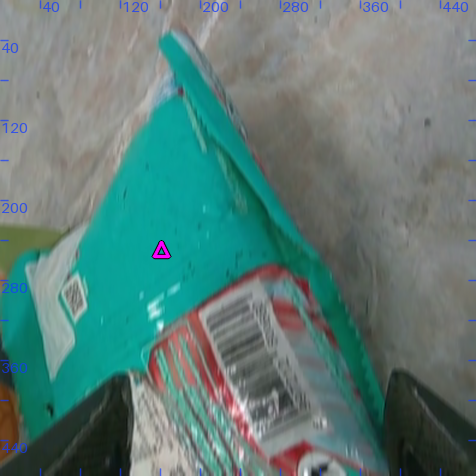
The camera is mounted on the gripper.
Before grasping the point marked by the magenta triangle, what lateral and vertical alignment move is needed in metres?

left 0.025, then up 0.016

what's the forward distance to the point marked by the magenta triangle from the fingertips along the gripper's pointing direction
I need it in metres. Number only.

0.033

